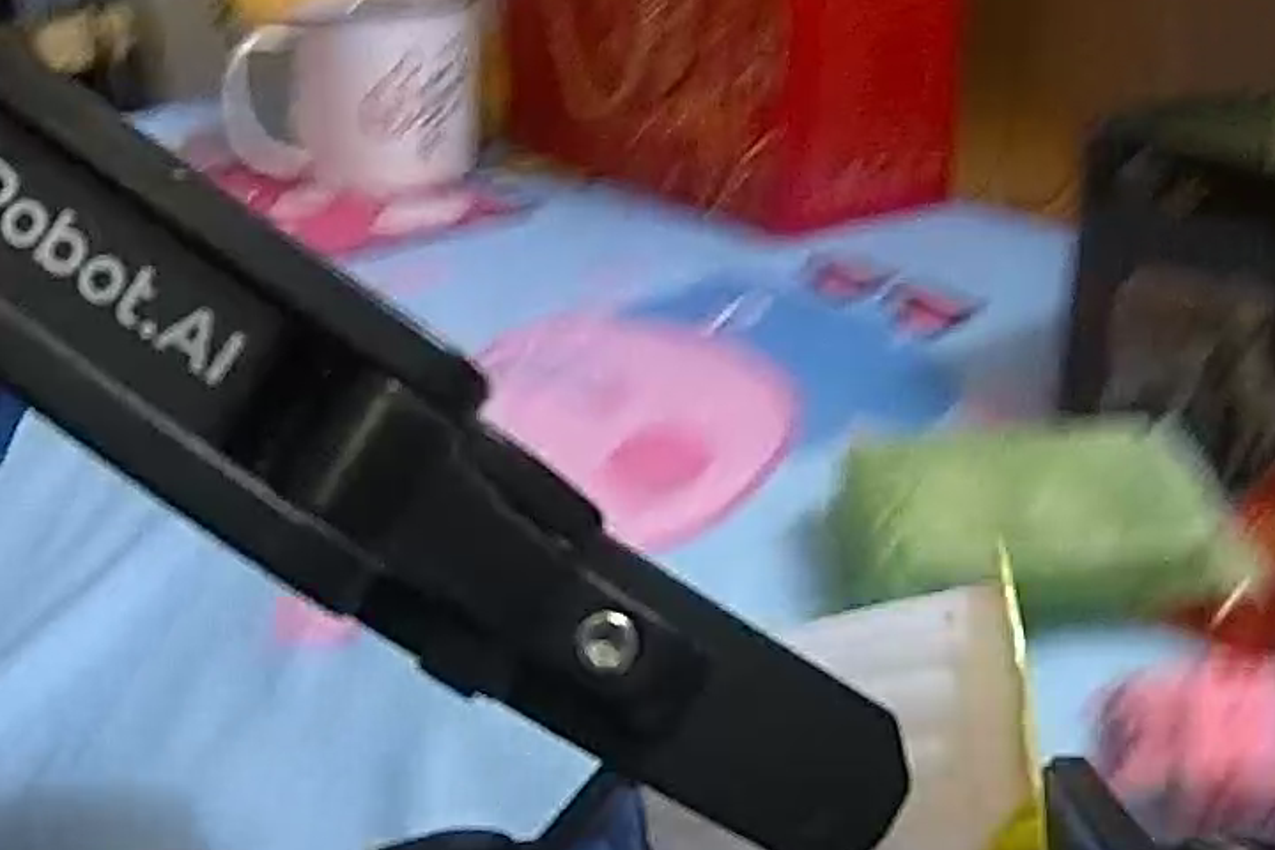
(1) If the image were flipped so that left becomes right, which side of the white mug would the green packet at column 1112, row 523 be on, right or left?
Solution: Left
(2) After releasing the white mug, which way in the camera image should the wrist move to get to the green packet at column 1112, row 523, left or right?
Solution: Right
(3) To get the white mug sharp after focusing on the green packet at column 1112, row 523, would the focus have to move farther out?
Solution: Yes
(4) If claim one is that the red carton at column 739, row 18 is narrower than the white mug and claim two is that the red carton at column 739, row 18 is wider than the white mug, which is mistaken, claim one or claim two?
Solution: Claim one
(5) If told to leave out the wider object, which of the white mug or the red carton at column 739, row 18 would you keep?
Solution: The white mug
